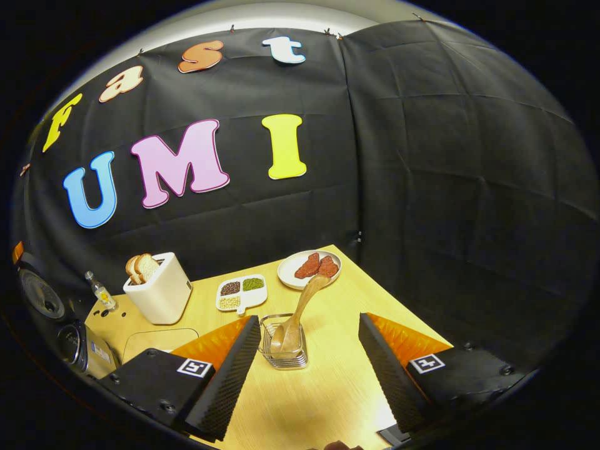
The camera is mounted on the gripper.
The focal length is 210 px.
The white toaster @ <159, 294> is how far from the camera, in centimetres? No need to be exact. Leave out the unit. 42
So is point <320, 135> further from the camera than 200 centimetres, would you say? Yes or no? no
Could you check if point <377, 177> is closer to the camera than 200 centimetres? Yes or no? yes
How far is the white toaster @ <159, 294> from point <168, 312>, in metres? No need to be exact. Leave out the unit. 0.07
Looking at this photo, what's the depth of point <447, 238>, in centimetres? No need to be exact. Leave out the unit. 64
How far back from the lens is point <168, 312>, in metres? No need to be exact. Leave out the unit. 0.43
